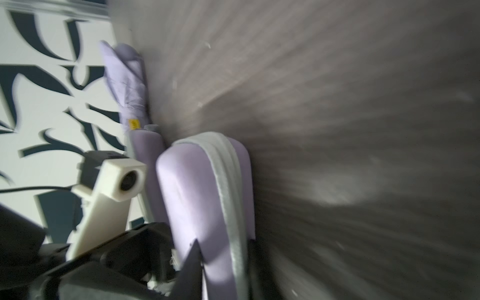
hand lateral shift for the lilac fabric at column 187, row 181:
left 0.021 m
